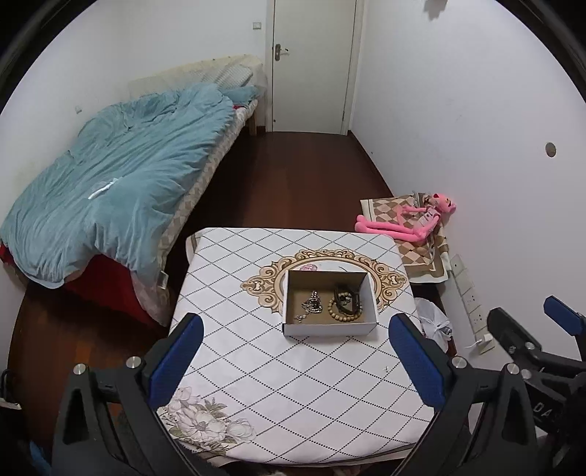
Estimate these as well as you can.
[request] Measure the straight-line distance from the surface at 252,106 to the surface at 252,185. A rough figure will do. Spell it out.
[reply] Seventy-eight centimetres
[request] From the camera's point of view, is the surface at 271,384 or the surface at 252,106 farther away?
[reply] The surface at 252,106
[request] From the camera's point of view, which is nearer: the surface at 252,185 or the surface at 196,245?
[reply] The surface at 196,245
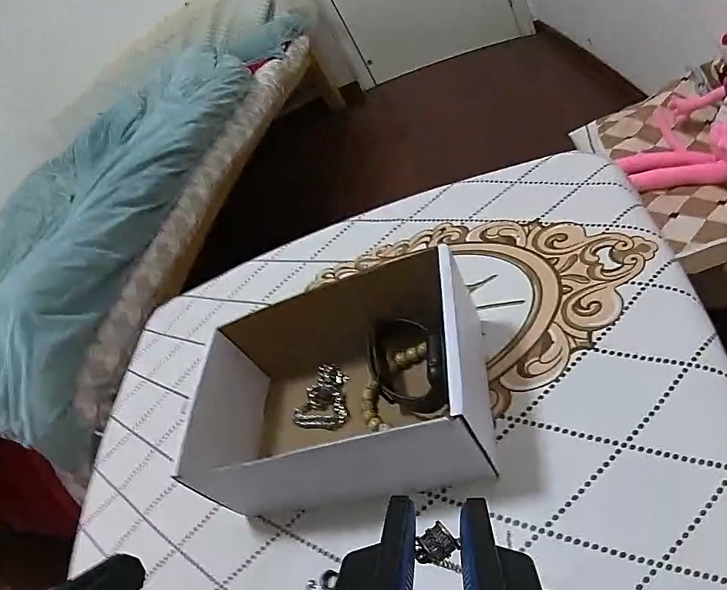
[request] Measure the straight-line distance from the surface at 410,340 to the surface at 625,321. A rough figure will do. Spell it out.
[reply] Fourteen centimetres
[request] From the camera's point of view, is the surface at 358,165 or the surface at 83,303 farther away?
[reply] The surface at 358,165
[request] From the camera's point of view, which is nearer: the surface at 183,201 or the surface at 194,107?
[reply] The surface at 183,201
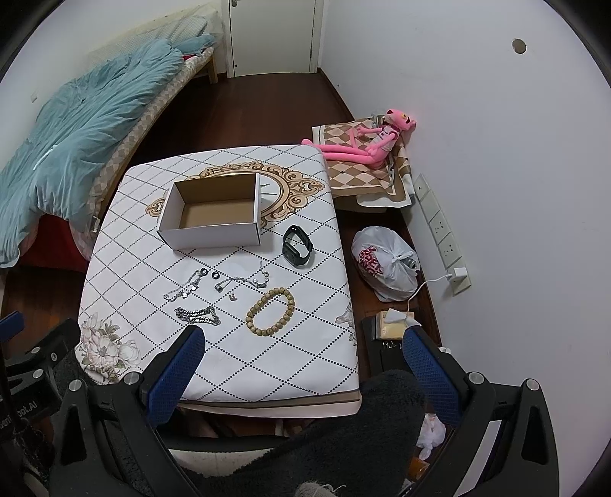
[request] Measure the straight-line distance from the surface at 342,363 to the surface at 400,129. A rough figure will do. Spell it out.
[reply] Eighty-four centimetres
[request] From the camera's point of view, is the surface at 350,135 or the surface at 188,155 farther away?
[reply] The surface at 350,135
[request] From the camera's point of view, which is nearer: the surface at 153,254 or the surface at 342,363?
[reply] The surface at 342,363
